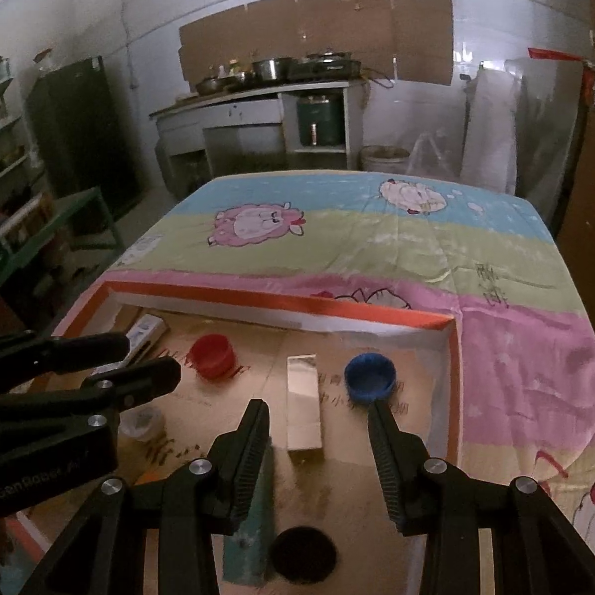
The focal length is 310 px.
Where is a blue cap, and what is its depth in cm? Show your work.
Position in the image: (369, 378)
Opposite edges: (345, 386), (395, 369)
Apparent span = sqrt((395 - 345)**2 + (386 - 369)**2) = 53 px
Actual span ~ 3.1 cm
Distance from the camera = focal length * actual span / apparent span = 310 * 3.1 / 53 = 18.1 cm
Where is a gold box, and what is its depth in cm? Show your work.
Position in the image: (304, 400)
Opposite edges: (286, 404), (320, 403)
Apparent span = sqrt((320 - 286)**2 + (404 - 403)**2) = 34 px
Actual span ~ 1.8 cm
Distance from the camera = focal length * actual span / apparent span = 310 * 1.8 / 34 = 16.4 cm
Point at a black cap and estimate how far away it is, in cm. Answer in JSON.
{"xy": [304, 552], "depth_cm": 11.2}
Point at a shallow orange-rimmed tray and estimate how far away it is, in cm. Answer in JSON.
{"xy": [277, 303], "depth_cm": 20.5}
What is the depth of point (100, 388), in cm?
9.5
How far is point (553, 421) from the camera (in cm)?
15.4
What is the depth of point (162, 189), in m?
2.270
